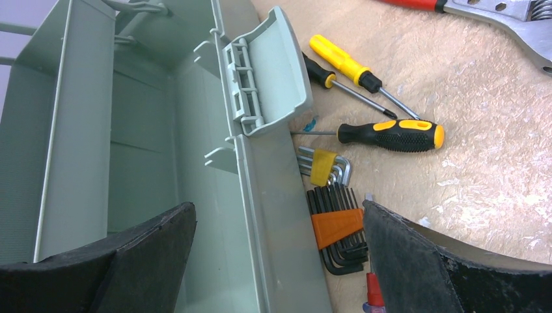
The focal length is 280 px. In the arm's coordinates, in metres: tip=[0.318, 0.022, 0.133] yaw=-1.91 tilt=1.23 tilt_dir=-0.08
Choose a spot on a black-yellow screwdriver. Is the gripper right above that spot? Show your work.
Black-yellow screwdriver: pixel (401, 135)
Going straight down, the gripper lands at: (361, 228)
Offset right in the image ≈ 0.048 m
Offset up in the image ≈ 0.063 m
Image right, in the arm's axes = (cos(yaw), sin(yaw)) = (cos(-1.91), sin(-1.91)) = (-0.333, -0.943)
Image up, in the arm's axes = (-sin(yaw), cos(yaw)) = (0.943, -0.333)
Move = offset right × image right + offset up × image up = 0.048 × (-0.333, -0.943) + 0.063 × (0.943, -0.333) = (0.043, -0.066) m
New position = tip + move = (0.318, 0.022) + (0.043, -0.066) = (0.361, -0.044) m
Length of the move = √(0.043² + (-0.066)²) = 0.079 m
Lined up (within 0.02 m)? 0.079 ≥ 0.02, so no
